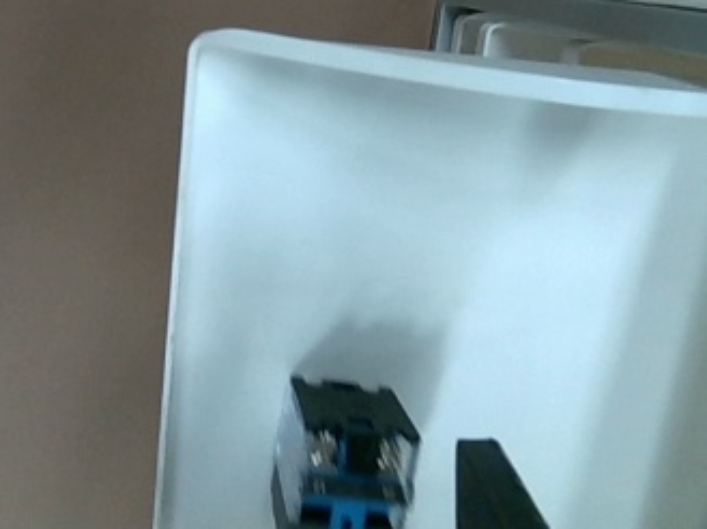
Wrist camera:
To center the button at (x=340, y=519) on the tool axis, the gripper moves three centimetres to the right and three centimetres down.
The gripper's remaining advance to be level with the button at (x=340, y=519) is three centimetres.
